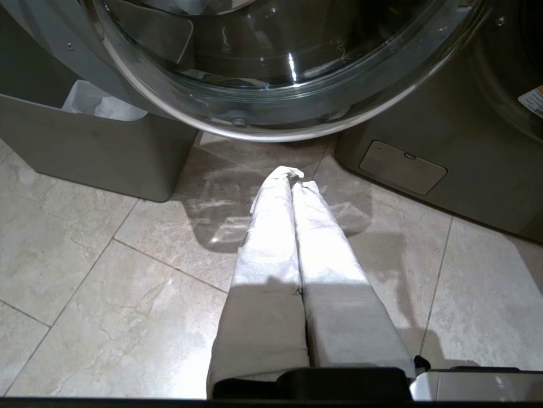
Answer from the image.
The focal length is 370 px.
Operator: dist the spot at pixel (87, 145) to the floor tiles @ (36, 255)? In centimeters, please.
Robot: 29.0cm
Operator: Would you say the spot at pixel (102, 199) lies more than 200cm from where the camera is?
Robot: No
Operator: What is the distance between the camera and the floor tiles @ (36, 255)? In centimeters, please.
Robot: 75.8cm
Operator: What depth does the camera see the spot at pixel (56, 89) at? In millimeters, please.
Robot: 853mm
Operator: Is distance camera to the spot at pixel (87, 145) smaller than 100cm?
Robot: Yes
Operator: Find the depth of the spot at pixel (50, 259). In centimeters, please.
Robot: 75.7cm
